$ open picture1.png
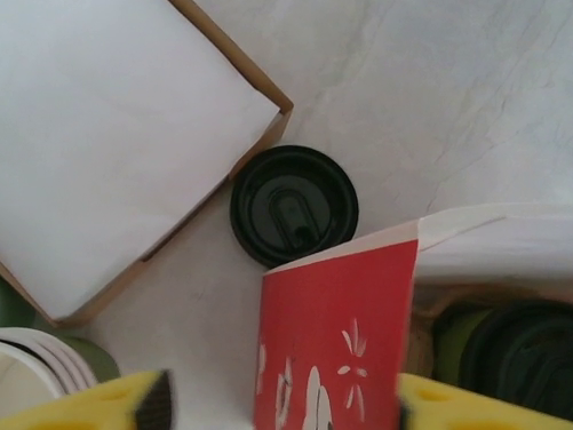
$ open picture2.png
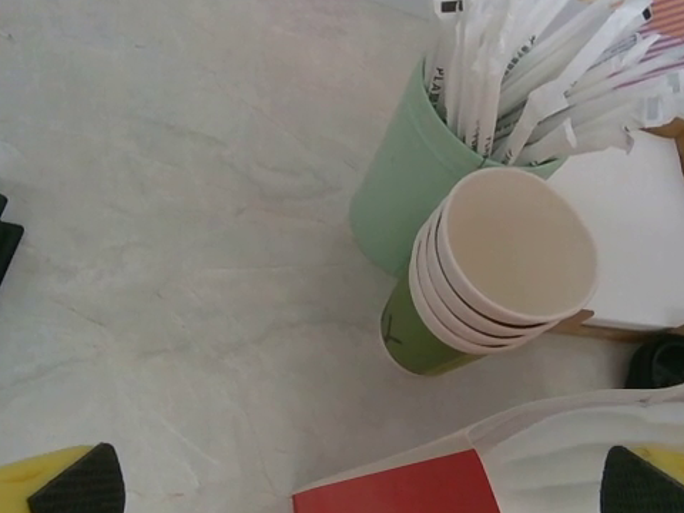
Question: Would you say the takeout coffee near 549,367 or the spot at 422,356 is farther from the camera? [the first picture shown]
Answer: spot at 422,356

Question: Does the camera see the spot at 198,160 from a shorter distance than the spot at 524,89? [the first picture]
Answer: yes

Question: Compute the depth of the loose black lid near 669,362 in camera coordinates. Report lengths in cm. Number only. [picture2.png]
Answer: 43.3

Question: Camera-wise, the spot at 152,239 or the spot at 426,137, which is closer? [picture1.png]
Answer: spot at 152,239

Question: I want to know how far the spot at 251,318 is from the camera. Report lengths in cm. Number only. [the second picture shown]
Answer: 39.5

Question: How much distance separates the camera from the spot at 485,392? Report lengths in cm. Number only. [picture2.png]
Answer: 40.9

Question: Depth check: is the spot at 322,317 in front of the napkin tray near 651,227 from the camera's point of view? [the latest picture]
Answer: yes

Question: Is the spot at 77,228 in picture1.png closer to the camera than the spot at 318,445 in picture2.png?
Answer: yes

